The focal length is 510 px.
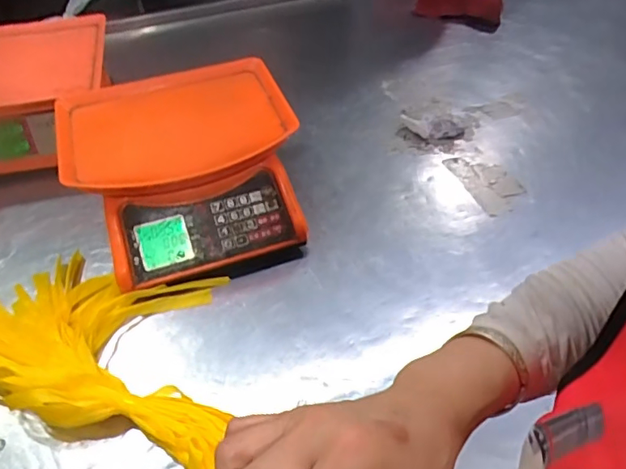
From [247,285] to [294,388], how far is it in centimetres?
13.5

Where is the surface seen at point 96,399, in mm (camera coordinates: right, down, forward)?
(-207, 159, 488)

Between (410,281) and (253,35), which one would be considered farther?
(253,35)

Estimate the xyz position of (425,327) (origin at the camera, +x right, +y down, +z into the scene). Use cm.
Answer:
(13.5, 11.1, 60.9)

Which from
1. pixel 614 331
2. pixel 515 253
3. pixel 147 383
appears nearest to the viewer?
pixel 614 331

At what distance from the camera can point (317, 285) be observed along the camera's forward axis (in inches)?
24.32

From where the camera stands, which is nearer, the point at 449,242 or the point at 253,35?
the point at 449,242

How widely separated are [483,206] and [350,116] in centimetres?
27.2

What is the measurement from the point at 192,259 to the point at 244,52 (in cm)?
73.3

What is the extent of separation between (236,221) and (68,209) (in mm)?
270

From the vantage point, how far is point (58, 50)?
78.0cm

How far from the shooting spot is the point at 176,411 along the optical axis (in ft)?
1.61

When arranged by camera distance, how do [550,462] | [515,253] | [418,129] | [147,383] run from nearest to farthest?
[550,462] < [147,383] < [515,253] < [418,129]

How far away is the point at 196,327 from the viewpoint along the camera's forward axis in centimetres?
59.7

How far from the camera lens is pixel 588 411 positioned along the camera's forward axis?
0.24 m

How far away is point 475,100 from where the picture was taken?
0.87 metres

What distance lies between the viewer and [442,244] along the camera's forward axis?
25.92 inches

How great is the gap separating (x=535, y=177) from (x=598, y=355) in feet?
1.64

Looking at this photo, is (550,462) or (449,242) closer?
(550,462)

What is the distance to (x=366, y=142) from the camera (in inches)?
31.44

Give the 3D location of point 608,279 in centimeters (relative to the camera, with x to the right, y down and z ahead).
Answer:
(19.9, 3.0, 34.3)

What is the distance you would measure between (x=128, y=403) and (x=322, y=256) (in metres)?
0.28

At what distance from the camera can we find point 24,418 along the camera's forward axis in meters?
0.51
